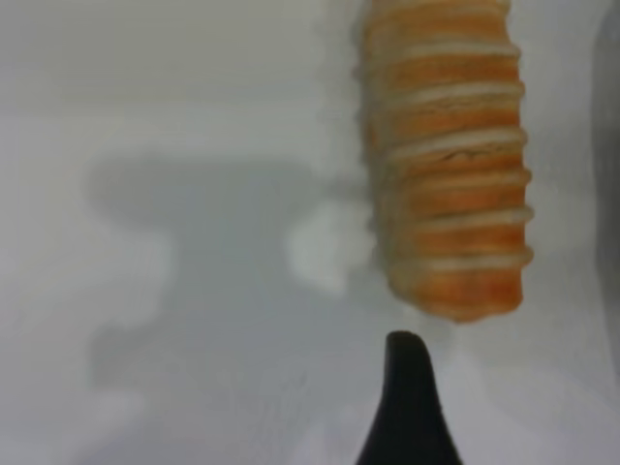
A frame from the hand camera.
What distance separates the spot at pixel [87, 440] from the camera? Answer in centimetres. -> 24.8 cm
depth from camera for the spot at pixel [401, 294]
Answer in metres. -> 0.250 m
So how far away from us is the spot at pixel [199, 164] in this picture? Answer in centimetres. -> 25.7 cm
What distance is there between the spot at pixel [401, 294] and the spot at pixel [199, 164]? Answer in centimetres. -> 10.4 cm
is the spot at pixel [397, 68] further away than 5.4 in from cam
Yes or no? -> yes
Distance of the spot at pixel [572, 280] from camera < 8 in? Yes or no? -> no
